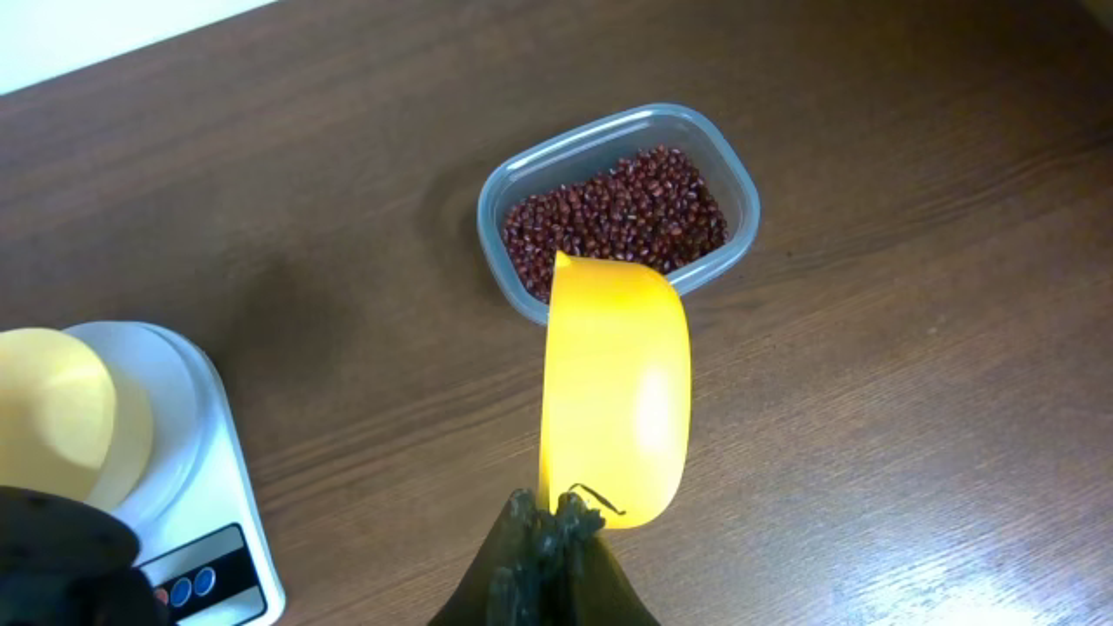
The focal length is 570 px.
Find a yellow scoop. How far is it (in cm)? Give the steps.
Position in the image: (616, 406)
Opposite edges: (545, 388), (689, 396)
Apparent span = sqrt((689 - 545)^2 + (396 - 388)^2) = 144 px
Real span: about 2.5 cm
Depth = focal length * real span / apparent span = 570 * 2.5 / 144 = 9.9 cm
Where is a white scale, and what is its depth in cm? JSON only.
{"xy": [186, 510], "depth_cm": 33.5}
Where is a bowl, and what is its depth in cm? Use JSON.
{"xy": [562, 162], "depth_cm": 36.0}
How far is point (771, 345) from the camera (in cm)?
37.9
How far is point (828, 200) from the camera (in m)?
0.413
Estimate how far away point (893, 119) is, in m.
0.435
